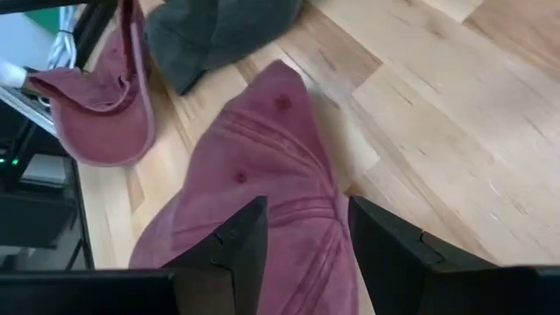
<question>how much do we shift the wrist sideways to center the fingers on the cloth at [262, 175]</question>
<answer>Left by 2.4 centimeters.</answer>
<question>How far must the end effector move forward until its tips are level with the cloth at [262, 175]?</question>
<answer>5.6 centimeters.</answer>
